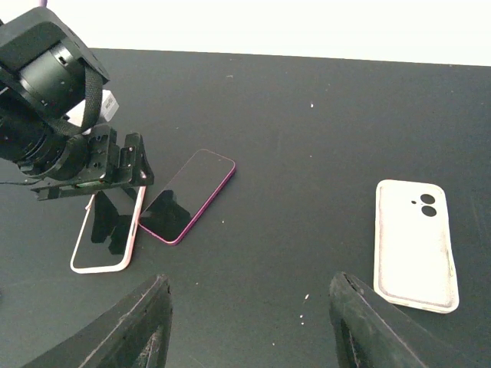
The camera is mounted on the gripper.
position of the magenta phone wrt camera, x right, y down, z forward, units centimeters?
-7.8, 1.9, 40.9
